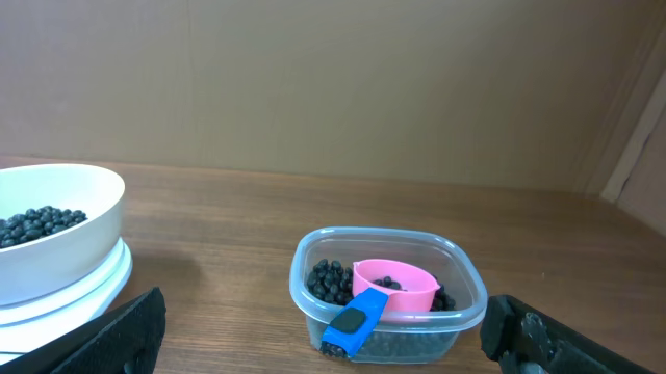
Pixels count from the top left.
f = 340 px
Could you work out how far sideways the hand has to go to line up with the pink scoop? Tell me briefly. 65mm right or so.
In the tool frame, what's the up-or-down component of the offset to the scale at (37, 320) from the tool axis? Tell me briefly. Offset is 141mm down.
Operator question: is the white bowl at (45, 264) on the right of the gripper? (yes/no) No.
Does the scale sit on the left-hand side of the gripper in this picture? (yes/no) Yes.
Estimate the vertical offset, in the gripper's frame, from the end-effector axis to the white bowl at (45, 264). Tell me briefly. Move the gripper 89mm down.
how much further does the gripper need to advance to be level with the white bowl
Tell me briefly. Around 133mm to go.
